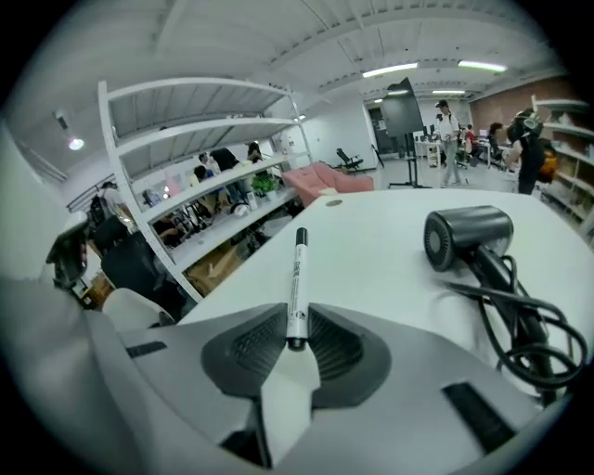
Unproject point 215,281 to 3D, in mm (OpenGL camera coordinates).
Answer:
(-576, -330, -874)

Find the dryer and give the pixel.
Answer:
[468, 236]

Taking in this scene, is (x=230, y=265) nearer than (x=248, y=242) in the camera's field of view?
Yes

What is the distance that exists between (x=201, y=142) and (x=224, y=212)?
0.873 meters

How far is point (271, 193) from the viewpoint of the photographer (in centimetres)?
138.8

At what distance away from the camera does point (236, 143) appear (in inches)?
58.96

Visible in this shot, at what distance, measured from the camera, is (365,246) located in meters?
0.252

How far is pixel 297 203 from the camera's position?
7.216 ft

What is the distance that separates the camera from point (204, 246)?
84.8 cm

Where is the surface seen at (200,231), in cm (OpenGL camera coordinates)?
(-105.5, 3.4, -133.1)

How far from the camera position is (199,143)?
0.984 m

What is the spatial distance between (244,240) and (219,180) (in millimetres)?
565

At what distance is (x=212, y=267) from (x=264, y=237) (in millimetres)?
531

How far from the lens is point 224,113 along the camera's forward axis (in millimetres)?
1283

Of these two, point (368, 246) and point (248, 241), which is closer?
point (368, 246)

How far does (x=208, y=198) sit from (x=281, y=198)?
4.363 feet

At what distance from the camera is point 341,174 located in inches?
57.16

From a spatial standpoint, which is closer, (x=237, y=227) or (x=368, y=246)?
(x=368, y=246)

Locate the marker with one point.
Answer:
(298, 284)
